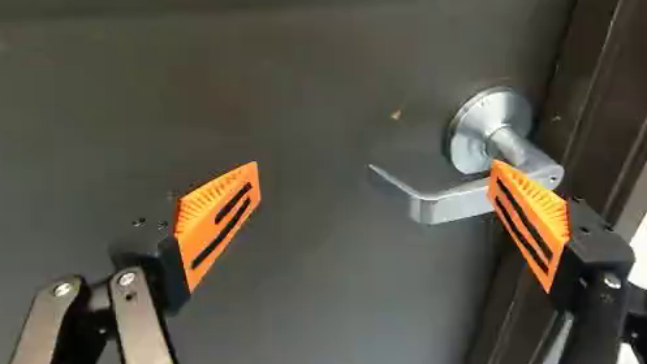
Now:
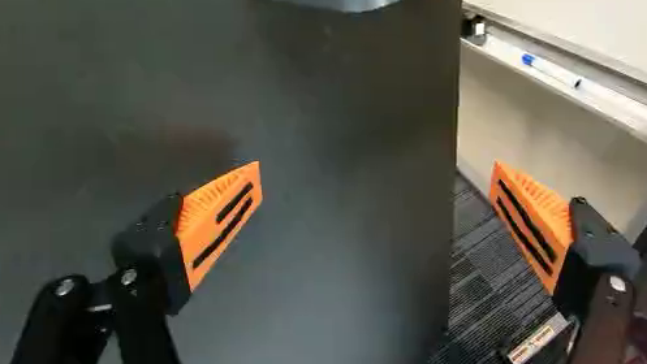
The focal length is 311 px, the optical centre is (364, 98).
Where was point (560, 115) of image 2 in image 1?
hidden
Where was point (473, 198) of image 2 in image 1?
hidden
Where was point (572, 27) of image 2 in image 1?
hidden
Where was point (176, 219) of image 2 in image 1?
on the gripper
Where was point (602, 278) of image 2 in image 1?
on the gripper
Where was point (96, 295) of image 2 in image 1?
on the gripper
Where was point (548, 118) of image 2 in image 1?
hidden
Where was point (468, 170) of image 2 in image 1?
hidden
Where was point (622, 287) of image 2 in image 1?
on the gripper
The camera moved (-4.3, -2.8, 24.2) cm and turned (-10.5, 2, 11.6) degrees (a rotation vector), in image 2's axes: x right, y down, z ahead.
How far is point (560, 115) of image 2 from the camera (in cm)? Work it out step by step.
Match in image 1: hidden, so can't triangulate
Estimated depth ≈ 76.3 cm
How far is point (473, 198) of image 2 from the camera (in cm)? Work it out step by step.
Match in image 1: hidden, so can't triangulate
Estimated depth ≈ 114.4 cm
